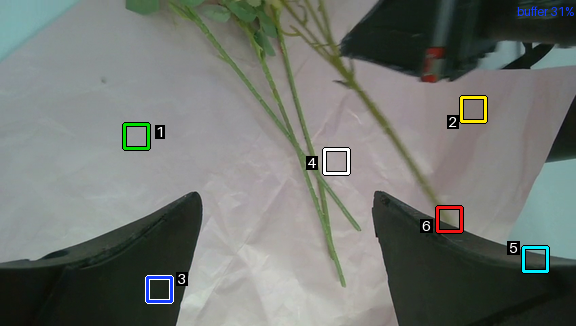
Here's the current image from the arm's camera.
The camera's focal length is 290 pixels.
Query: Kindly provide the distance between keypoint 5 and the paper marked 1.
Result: Looks like 302 mm.
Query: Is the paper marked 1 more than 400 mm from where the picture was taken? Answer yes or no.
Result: No.
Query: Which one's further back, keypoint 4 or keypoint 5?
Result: That's keypoint 4.
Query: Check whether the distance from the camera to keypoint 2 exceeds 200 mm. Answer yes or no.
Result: Yes.
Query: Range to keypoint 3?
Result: 100 mm, roughly.
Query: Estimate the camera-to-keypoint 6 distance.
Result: 390 mm from the camera.
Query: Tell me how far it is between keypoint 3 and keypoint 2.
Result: ~435 mm
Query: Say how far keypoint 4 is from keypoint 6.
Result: I'd say 179 mm.
